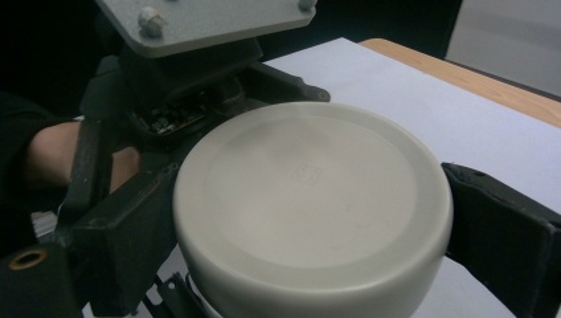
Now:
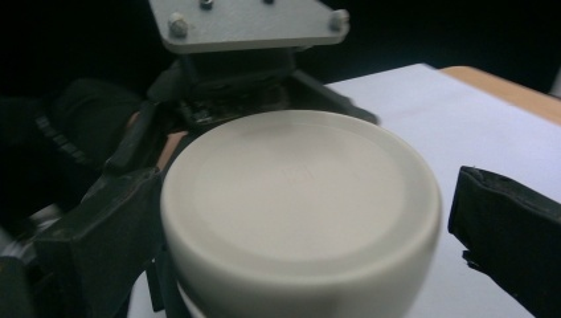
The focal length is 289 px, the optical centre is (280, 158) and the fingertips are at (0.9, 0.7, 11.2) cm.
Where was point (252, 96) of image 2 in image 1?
[208, 91]
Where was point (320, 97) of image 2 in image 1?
[275, 81]
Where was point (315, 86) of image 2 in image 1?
[269, 72]
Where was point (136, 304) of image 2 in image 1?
out of view
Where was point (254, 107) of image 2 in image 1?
[217, 104]
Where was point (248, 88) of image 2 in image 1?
[207, 84]
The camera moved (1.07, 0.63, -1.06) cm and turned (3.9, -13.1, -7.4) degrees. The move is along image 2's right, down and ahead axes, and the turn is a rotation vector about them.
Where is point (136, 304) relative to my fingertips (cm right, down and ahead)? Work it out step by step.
Same point in image 1: out of view, so can't triangulate
Depth ≈ 23.3 cm
Right of the camera ≈ -11.7 cm
Down from the camera ≈ 11.9 cm
Offset = (right, down, depth) − fingertips = (-11.7, 11.9, 23.3) − (0.9, 0.7, 11.2) = (-12.6, 11.2, 12.1) cm
Is that point where the fingertips would close? no
